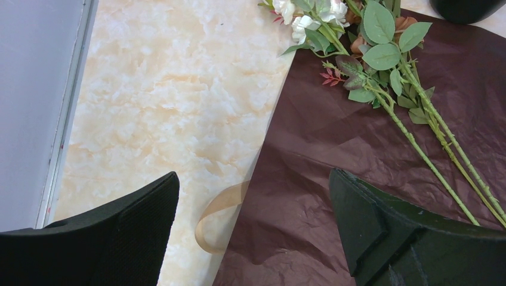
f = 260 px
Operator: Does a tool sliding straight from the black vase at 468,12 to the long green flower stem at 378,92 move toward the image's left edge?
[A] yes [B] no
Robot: [A]
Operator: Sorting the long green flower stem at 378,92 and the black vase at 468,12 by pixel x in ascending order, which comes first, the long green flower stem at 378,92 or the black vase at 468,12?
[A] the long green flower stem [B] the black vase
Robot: [A]
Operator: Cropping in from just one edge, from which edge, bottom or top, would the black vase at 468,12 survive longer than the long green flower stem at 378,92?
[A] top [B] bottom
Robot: [B]
